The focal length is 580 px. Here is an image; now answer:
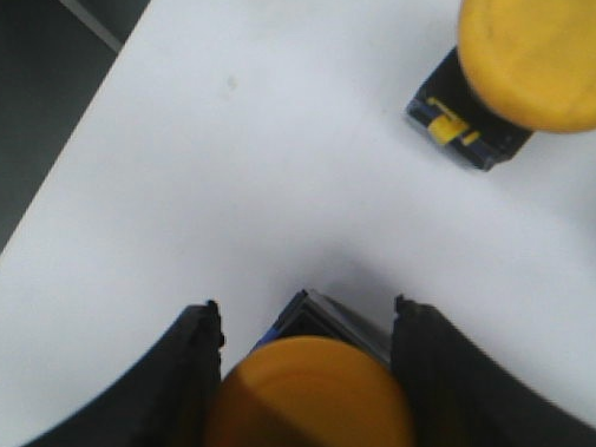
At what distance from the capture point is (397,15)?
0.18 metres

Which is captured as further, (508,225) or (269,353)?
(508,225)

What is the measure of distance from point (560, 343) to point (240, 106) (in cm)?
12.1

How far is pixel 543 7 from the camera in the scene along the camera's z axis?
0.10m

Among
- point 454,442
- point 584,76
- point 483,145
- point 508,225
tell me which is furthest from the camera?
point 508,225

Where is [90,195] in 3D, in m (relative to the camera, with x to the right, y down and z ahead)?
(-0.066, -0.009, 0.186)

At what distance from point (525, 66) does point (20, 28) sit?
1.06 m

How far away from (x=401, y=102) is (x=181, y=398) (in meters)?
0.12

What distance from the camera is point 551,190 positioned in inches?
6.88

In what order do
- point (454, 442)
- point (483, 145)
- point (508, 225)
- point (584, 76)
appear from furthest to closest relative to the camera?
1. point (508, 225)
2. point (483, 145)
3. point (584, 76)
4. point (454, 442)

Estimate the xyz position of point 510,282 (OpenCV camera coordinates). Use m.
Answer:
(0.064, 0.018, 0.176)

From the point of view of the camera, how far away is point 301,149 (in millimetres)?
181

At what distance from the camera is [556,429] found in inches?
2.71

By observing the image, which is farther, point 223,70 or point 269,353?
point 223,70

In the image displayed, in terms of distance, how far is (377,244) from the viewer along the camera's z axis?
180 mm

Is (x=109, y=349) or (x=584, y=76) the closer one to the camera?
(x=584, y=76)

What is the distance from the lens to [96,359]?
0.612ft

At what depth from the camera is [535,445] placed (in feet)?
0.21

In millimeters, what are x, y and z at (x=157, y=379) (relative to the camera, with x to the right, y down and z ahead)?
(-20, 22, 84)

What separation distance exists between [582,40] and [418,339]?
59mm

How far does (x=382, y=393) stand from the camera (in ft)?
0.32

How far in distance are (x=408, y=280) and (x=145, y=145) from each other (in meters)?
0.09
